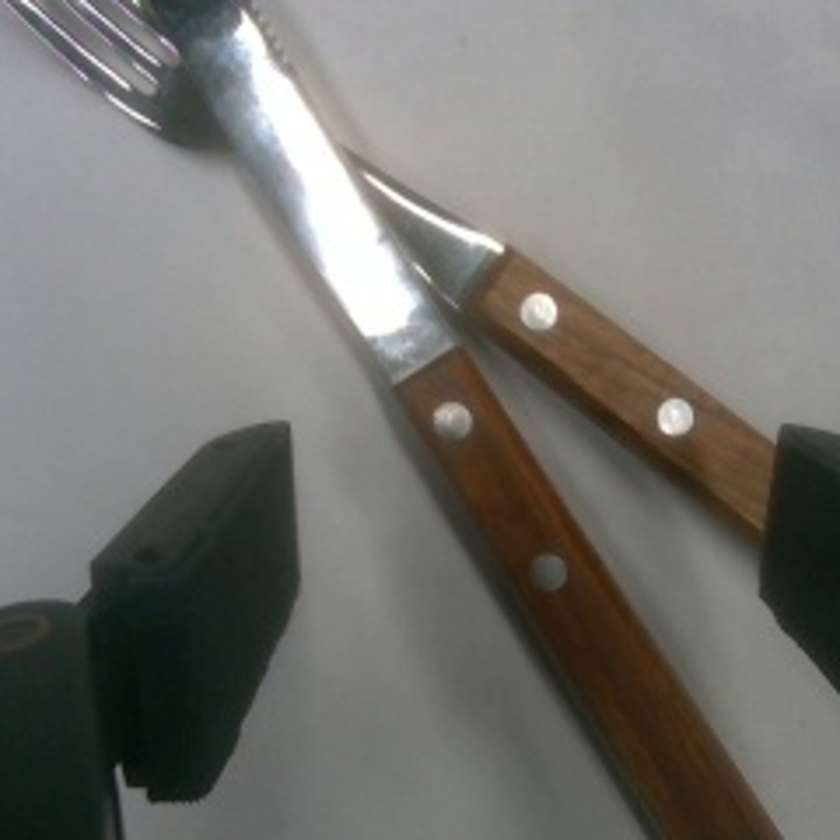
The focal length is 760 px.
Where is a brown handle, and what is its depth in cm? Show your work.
Location: (691, 796)
Opposite edges: (540, 641), (617, 591)
Size in the image = √((617 - 540)² + (641 - 591)²) = 92 px
Real size ≈ 1.4 cm
Distance from the camera = focal length × real size / size in the image = 760 × 1.4 / 92 = 11.6 cm
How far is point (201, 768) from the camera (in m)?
0.069
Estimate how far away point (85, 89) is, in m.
0.130
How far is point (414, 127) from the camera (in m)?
0.132
